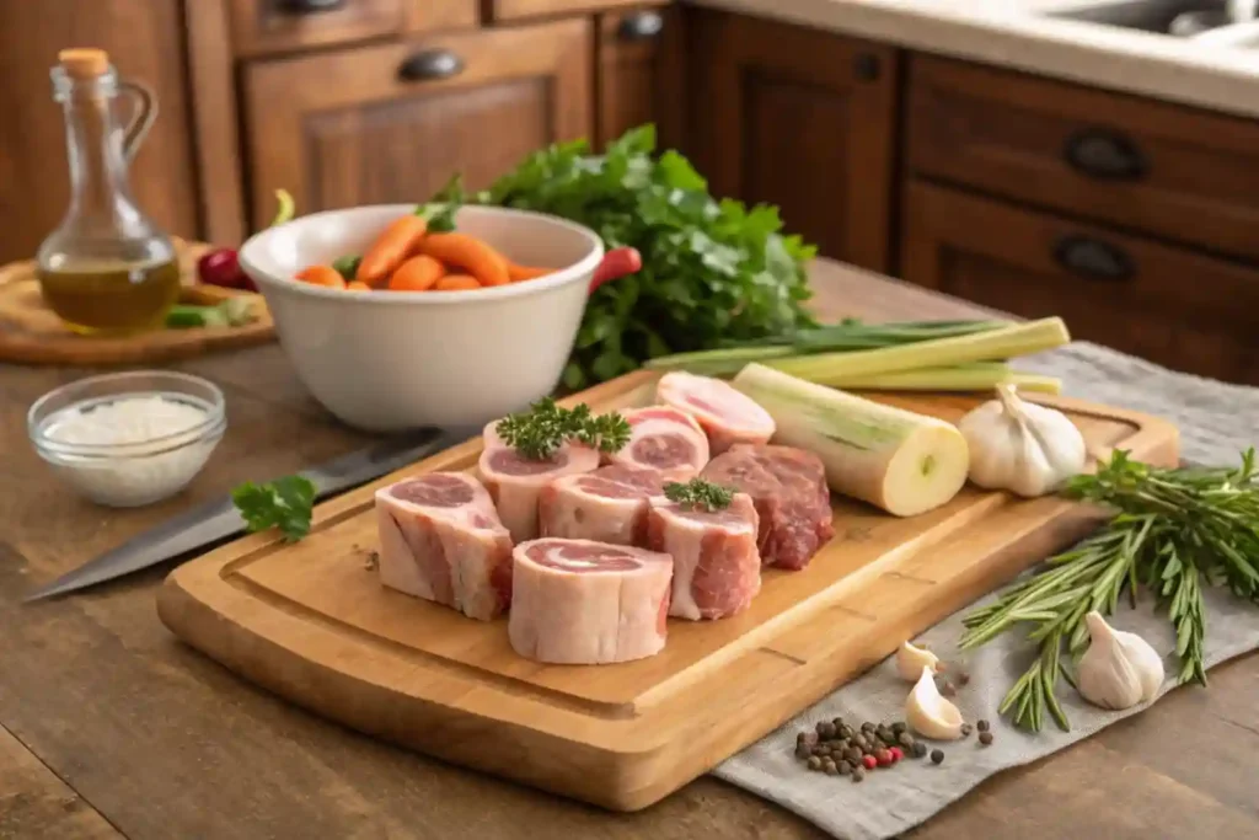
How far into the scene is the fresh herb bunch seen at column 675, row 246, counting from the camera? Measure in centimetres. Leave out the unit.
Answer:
132.2
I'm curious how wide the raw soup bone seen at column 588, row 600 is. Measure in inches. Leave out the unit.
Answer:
2.7
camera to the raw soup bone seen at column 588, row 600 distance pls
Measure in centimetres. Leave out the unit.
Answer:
101.6
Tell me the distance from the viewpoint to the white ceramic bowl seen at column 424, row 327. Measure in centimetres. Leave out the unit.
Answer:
121.5
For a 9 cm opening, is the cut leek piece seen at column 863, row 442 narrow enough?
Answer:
yes
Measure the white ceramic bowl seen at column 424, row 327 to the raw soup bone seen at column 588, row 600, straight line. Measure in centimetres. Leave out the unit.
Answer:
25.1
